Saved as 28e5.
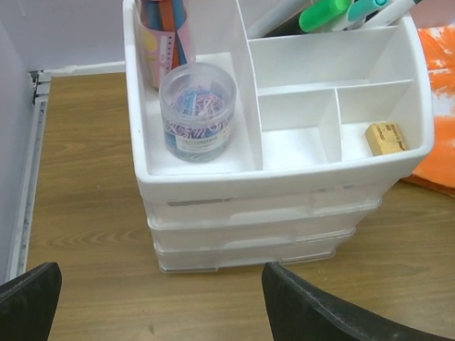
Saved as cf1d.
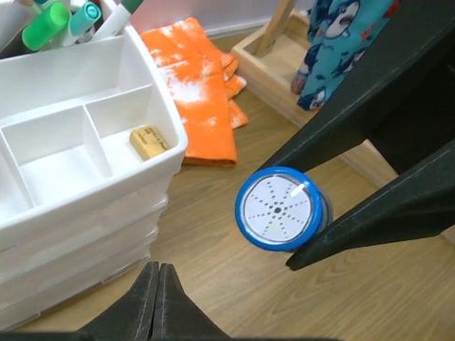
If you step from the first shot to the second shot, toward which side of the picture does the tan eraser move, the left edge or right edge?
Left edge.
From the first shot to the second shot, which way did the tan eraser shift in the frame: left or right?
Left.
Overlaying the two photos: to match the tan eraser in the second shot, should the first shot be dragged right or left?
Left.
